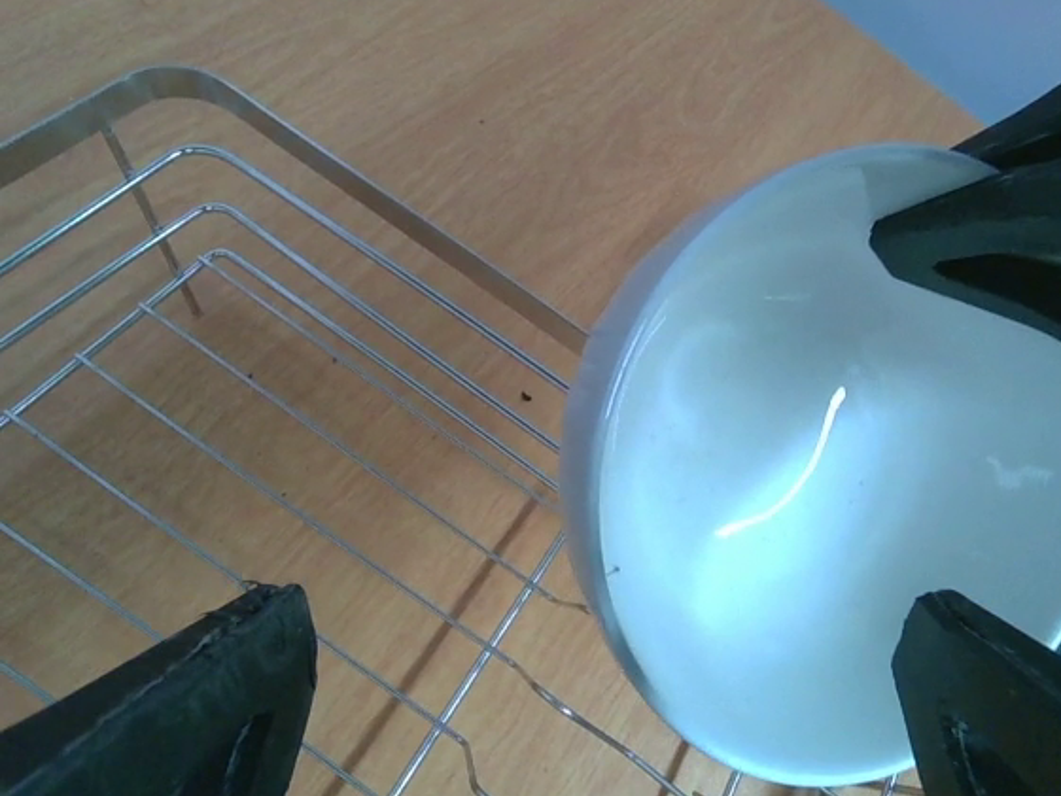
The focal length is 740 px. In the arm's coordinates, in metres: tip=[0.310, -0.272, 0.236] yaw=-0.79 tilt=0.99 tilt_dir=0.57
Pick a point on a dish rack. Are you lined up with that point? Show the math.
Dish rack: pixel (258, 386)
Where the gripper would land if it went straight down: (426, 724)
Offset right in the picture ≈ -0.088 m
Offset up in the picture ≈ 0.130 m
Picture right, in the arm's axes = (cos(yaw), sin(yaw)) = (cos(-0.79), sin(-0.79)) = (0.704, -0.710)
Picture up, in the arm's axes = (-sin(yaw), cos(yaw)) = (0.710, 0.704)
Move = offset right · picture right + offset up · picture up = -0.088 · (0.704, -0.710) + 0.130 · (0.710, 0.704) = (0.030, 0.154) m
Target = tip + move = (0.310, -0.272) + (0.030, 0.154) = (0.340, -0.118) m
Length of the move = √(0.030² + 0.154²) = 0.157 m
Lined up (within 0.02 m)? 0.157 ≥ 0.02, so no
